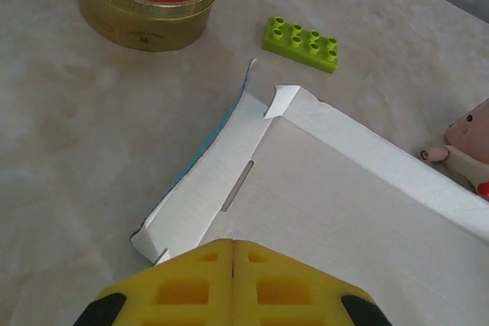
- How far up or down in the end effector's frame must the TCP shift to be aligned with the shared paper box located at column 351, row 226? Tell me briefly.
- Go 7.4 cm down.
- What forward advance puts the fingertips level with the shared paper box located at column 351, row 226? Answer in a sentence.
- The along-axis distance from the fingertips to the shared paper box located at column 351, row 226 works out to 9.7 cm.
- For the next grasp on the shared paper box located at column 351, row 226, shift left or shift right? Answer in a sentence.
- In the photo, the shared paper box located at column 351, row 226 is found to the right of the gripper.
